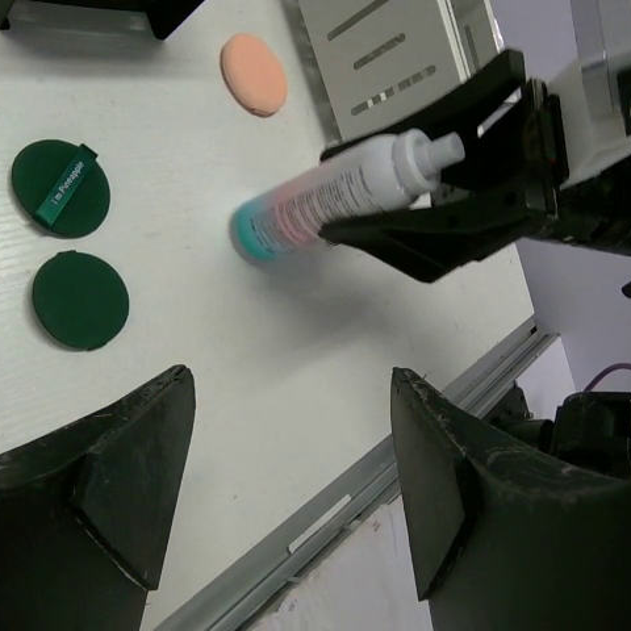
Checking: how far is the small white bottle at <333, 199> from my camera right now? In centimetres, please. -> 30.0
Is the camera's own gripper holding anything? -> No, its jaws are empty.
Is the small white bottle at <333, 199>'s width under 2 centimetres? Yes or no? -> No.
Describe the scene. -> A black robotic gripper reaches in from the right, holding a tilted white, pink and teal bottle over a white table. Two dark green round pads and a peach oval pad lie on the table, with a slotted white container near the top. The camera's own dark gripper jaws are visible at the bottom.
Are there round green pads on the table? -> Yes, two.
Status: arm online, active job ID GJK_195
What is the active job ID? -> GJK_195
